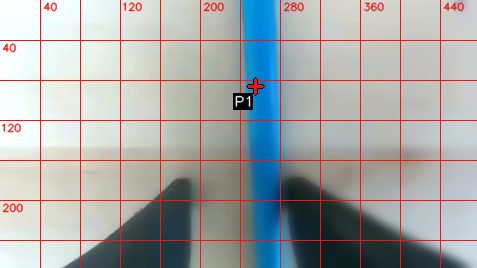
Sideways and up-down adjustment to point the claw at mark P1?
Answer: 1 millimetre right and 33 millimetres up
